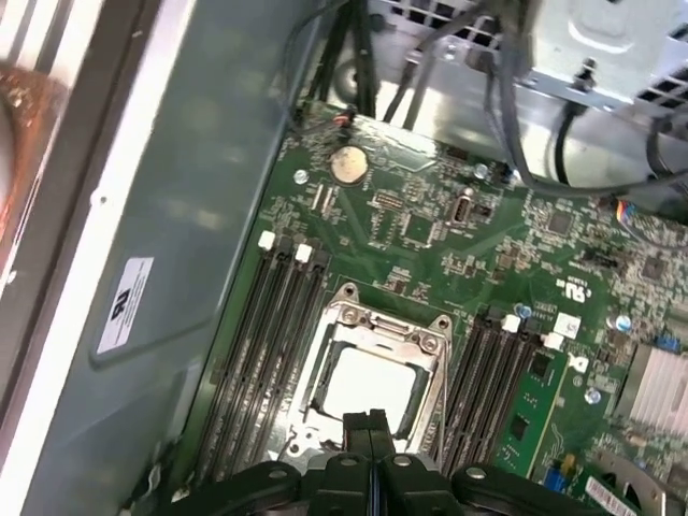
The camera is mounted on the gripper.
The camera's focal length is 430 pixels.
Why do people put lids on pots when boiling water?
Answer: A lid traps heat, so the water boils faster.
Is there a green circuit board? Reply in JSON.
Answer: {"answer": "yes"}
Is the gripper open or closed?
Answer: The gripper looks closed, with its fingers together.
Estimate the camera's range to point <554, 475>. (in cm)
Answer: ~23.3 cm
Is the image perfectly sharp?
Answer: No, the image is somewhat soft, and the brightest areas are washed out.
